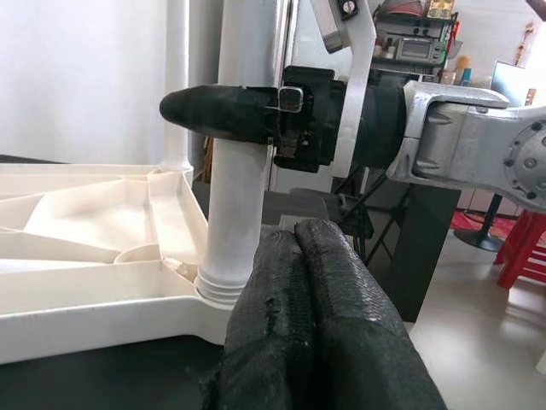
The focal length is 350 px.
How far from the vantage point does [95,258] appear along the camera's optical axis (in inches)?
11.90

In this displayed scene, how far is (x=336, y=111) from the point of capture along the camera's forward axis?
191mm

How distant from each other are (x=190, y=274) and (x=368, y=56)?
0.651 ft

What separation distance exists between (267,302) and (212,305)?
0.646ft

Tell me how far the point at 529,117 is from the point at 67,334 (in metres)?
0.308

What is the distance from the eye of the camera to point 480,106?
188 millimetres

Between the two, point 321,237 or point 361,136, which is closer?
point 321,237

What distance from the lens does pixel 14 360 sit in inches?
8.85

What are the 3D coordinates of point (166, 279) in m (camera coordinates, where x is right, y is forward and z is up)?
(-0.085, 0.267, -0.058)

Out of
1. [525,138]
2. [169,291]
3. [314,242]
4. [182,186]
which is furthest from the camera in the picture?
[182,186]

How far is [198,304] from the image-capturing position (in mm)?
246

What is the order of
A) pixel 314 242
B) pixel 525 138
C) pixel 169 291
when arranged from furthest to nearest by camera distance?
pixel 169 291 > pixel 525 138 > pixel 314 242

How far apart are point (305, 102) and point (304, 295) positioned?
14.5 cm

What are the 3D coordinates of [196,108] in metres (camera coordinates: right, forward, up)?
(-0.044, 0.190, 0.053)

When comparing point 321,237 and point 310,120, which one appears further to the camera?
point 310,120

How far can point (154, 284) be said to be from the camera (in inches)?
10.65

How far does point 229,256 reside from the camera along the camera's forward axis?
23.7cm

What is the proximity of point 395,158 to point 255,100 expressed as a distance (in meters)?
0.088

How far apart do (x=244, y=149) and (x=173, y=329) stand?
0.477ft

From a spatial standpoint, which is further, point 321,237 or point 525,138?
point 525,138

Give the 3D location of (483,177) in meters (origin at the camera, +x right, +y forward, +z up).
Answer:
(0.118, 0.197, 0.016)

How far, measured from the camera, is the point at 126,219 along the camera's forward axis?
39.9 cm

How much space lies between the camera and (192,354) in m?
0.249
